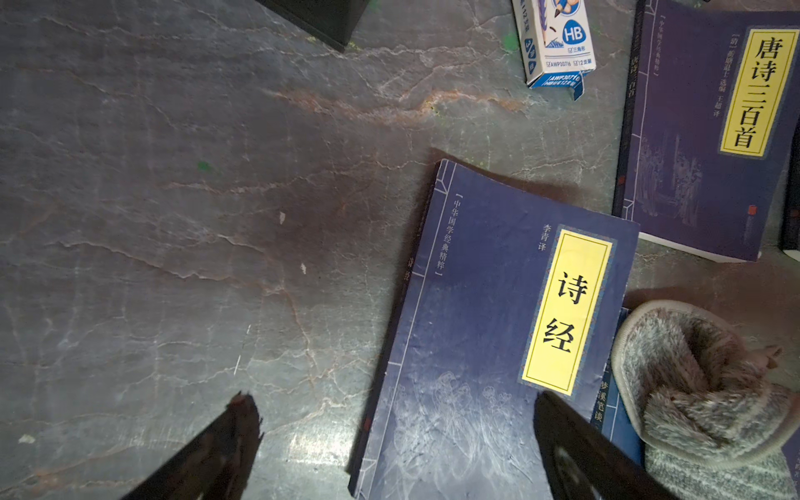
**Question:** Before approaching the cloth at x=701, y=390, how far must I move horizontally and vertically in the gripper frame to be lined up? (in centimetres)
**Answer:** 21.4 to the right, 8.5 down

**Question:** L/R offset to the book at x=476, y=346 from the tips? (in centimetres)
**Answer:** 4.9 to the right

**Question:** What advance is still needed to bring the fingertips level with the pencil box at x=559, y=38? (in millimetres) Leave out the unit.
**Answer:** 173

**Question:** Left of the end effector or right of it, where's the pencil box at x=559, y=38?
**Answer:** right

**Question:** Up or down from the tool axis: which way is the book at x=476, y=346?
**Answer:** down

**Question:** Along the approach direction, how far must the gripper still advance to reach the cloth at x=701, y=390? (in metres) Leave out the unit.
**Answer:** 0.071

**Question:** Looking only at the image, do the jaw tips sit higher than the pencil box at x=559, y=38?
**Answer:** no

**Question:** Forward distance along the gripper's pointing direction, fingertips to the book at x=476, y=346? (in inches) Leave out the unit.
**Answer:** 2.7

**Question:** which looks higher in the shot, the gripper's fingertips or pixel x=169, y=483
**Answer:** the gripper's fingertips

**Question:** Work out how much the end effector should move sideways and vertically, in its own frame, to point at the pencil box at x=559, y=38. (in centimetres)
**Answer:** 11.3 to the right, 12.2 up

